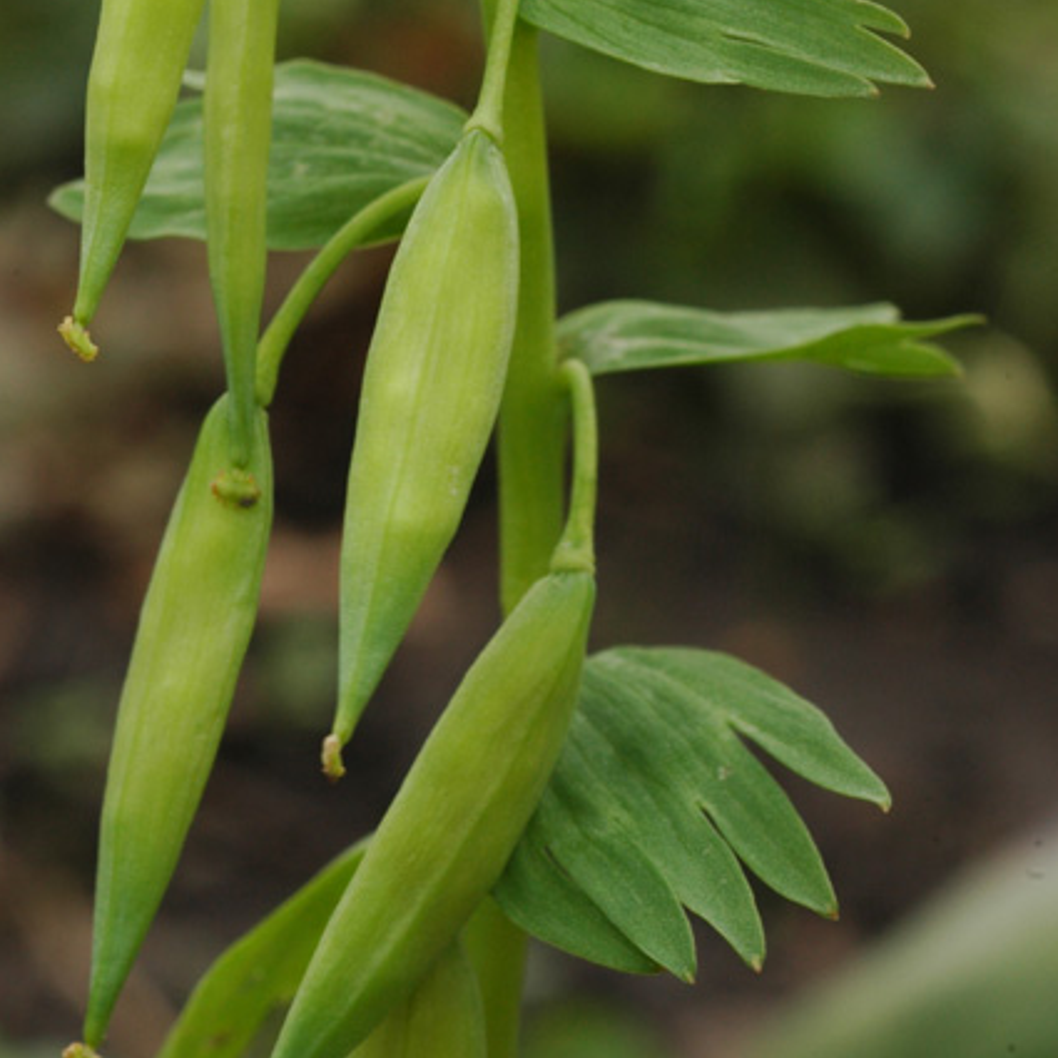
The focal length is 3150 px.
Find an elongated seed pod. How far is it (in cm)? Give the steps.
Location: (175, 693)
Edge pixels: (90, 1041), (225, 399)
Size in pixels = √((225 - 90)² + (1041 - 399)²) = 656 px
Actual size ≈ 1.9 cm
Depth = focal length × actual size / size in pixels = 3150 × 1.9 / 656 = 9.1 cm
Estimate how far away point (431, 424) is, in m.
0.088
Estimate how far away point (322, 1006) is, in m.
0.092
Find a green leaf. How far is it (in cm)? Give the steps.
Location: (755, 339)
Edge pixels: (561, 334), (974, 324)
Size in pixels = √((974 - 561)² + (334 - 324)²) = 413 px
Actual size ≈ 1.5 cm
Depth = focal length × actual size / size in pixels = 3150 × 1.5 / 413 = 11.4 cm
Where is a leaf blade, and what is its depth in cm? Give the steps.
Location: (304, 155)
Edge pixels: (65, 215), (459, 115)
Size in pixels = √((459 - 65)² + (215 - 115)²) = 406 px
Actual size ≈ 1.4 cm
Depth = focal length × actual size / size in pixels = 3150 × 1.4 / 406 = 10.9 cm
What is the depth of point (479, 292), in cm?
9.0
